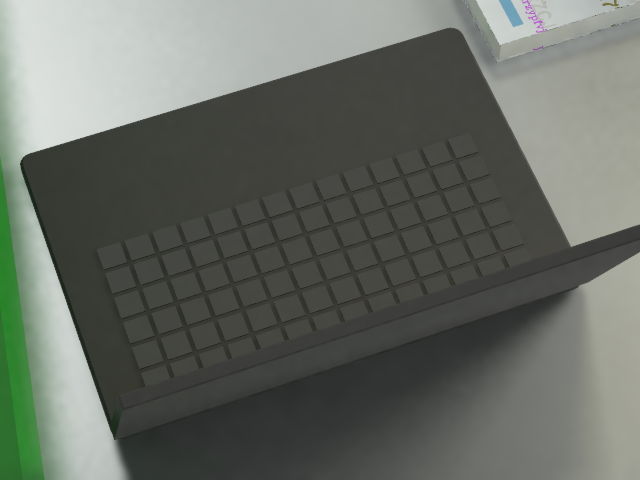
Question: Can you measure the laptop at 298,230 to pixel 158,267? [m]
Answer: 0.095m.

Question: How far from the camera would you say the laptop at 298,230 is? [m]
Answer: 1.186m.

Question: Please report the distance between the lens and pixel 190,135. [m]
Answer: 1.224m.

